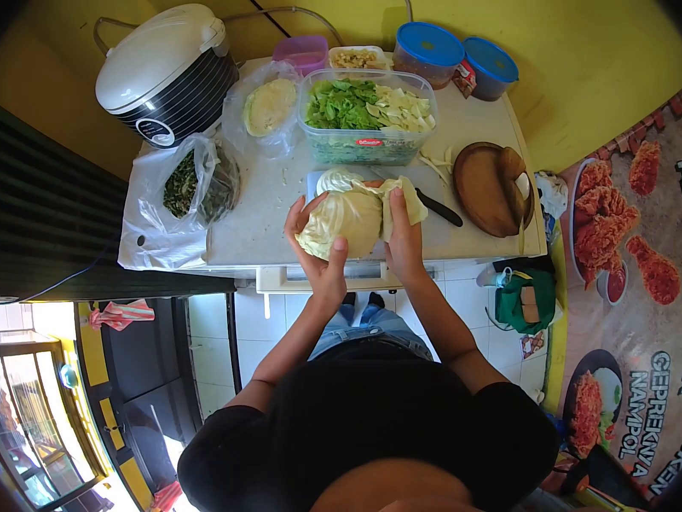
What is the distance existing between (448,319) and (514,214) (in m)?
0.255

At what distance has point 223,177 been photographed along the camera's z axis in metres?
0.414

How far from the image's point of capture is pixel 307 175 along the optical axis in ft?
1.469

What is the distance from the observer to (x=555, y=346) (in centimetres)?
118.9

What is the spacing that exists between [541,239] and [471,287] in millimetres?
975

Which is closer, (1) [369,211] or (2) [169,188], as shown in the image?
(1) [369,211]

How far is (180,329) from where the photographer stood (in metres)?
1.189

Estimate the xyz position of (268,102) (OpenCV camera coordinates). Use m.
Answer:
(-0.134, -0.281, 0.409)

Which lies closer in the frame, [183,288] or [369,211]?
[369,211]

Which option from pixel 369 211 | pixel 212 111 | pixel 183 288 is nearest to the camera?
pixel 369 211

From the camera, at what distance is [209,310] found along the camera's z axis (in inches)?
51.93

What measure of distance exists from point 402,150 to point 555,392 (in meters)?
1.803

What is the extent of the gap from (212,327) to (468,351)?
134.5 centimetres

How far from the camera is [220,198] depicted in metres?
0.406

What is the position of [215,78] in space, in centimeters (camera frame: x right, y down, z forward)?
(-22.1, -31.3, 34.5)

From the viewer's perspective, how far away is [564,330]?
1.139 m

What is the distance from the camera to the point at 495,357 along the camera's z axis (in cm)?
130.2

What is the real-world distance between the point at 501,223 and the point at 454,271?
989mm

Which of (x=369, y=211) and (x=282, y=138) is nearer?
(x=369, y=211)

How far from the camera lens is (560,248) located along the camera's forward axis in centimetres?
121.1

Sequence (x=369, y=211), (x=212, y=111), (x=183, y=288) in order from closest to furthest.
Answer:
(x=369, y=211), (x=212, y=111), (x=183, y=288)

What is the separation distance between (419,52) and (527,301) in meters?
1.261

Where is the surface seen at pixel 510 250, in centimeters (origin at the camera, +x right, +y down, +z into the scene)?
(32.9, -1.0, 43.3)
